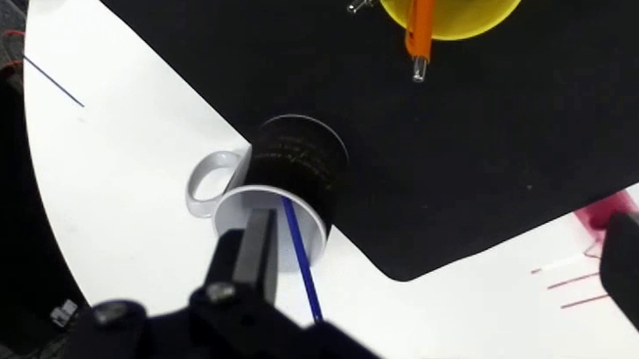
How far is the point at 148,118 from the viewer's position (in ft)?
1.835

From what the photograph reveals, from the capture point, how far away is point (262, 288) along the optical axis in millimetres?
125

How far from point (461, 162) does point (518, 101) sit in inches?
2.77

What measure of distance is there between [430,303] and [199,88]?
303 millimetres

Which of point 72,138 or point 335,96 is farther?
point 72,138

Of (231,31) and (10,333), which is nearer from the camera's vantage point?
(231,31)

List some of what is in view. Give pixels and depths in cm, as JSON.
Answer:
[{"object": "mat", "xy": [512, 134], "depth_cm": 48.2}]

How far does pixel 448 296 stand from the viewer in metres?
0.609

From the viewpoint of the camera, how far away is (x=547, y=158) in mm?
488

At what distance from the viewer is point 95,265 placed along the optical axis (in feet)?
2.310

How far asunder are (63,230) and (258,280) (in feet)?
2.024

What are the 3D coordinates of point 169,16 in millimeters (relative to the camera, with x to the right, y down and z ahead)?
(-116, -126, 486)

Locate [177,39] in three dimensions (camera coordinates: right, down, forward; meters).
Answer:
(-0.112, -0.111, 0.498)

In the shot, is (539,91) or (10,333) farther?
(10,333)

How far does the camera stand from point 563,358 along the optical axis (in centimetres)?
62.8

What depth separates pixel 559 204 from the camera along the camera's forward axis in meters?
0.512

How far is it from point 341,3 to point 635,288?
341 mm

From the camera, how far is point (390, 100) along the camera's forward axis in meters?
0.488
